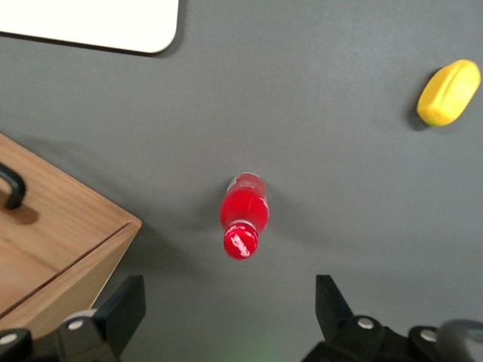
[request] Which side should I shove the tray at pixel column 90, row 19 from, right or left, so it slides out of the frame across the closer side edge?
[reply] right
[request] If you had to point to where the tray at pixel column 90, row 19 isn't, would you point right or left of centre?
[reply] right
